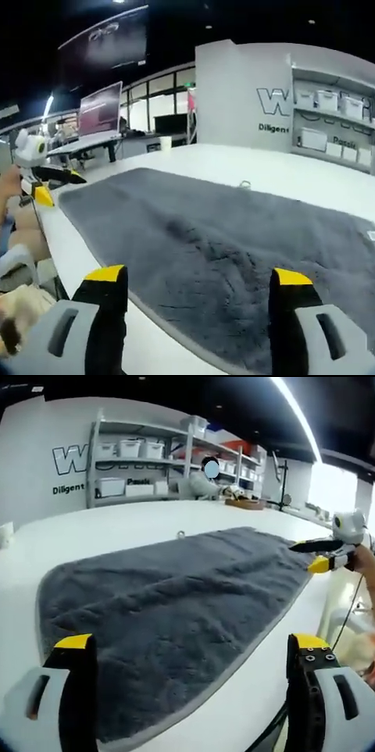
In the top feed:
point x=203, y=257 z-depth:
0.18 m
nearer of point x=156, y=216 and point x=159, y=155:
point x=156, y=216
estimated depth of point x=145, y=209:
0.29 m
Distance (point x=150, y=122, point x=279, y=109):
3.52 m
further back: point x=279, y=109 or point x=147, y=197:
point x=279, y=109
